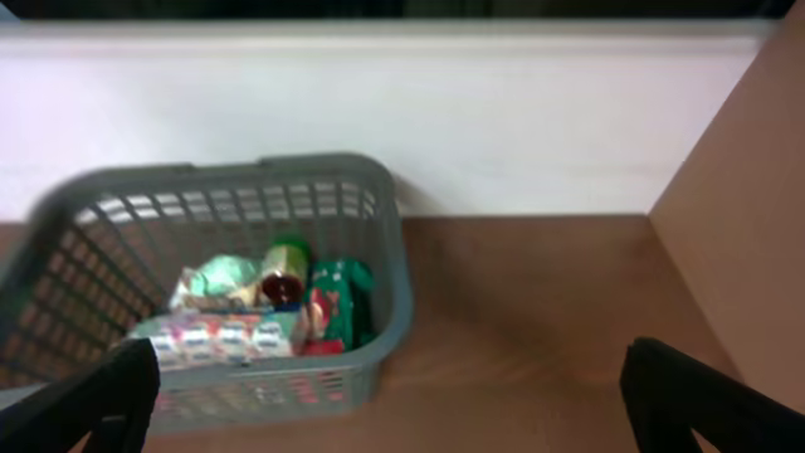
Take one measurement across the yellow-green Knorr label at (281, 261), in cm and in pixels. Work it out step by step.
Real size ≈ 6.1 cm
Edge pixels: (265, 257), (306, 268)
Size in pixels = √((306 − 265)² + (268 − 257)²) = 42 px
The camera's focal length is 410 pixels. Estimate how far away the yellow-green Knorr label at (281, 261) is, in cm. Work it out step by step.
Distance from the camera = focal length × real size / size in pixels = 410 × 6.1 / 42 = 59.5 cm
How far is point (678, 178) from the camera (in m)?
0.778
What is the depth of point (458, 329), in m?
0.697
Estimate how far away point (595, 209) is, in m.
0.866
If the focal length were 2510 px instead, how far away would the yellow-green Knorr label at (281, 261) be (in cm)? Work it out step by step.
Distance from the camera = focal length × real size / size in pixels = 2510 × 6.1 / 42 = 364.5 cm
